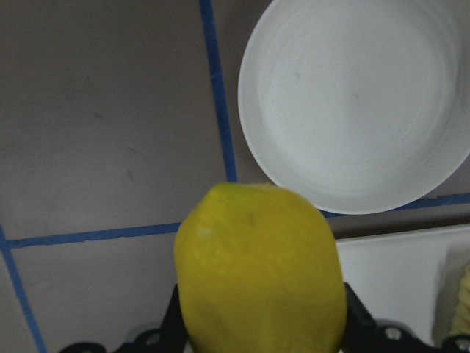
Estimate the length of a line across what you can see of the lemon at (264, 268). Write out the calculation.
Real span ≈ 6.3 cm
Opposite edges: (176, 268), (340, 268)
Span in pixels = 340 − 176 = 164 px
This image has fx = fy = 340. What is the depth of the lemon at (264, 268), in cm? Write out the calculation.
Depth = focal length × real span ÷ span in pixels = 340 × 6.3 ÷ 164 = 13.1 cm
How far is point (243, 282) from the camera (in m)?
0.118
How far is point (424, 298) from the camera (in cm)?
34.6
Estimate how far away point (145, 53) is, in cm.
28.4
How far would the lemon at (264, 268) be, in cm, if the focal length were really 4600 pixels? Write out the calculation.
Depth = focal length × real span ÷ span in pixels = 4600 × 6.3 ÷ 164 = 176.7 cm
